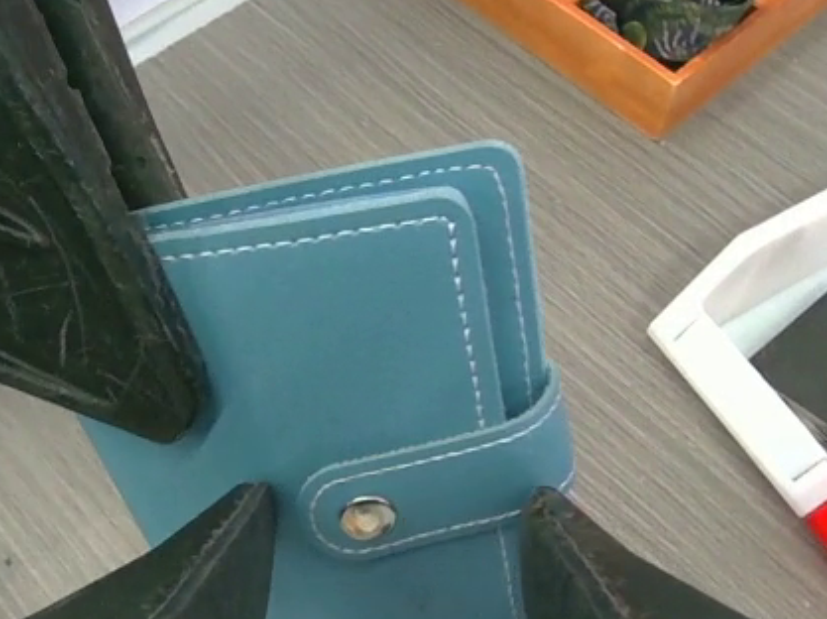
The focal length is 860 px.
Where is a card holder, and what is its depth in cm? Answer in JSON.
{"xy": [352, 272], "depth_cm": 12.7}
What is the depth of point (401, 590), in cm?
15.6
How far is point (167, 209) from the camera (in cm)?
13.1
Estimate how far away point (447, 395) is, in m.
0.136
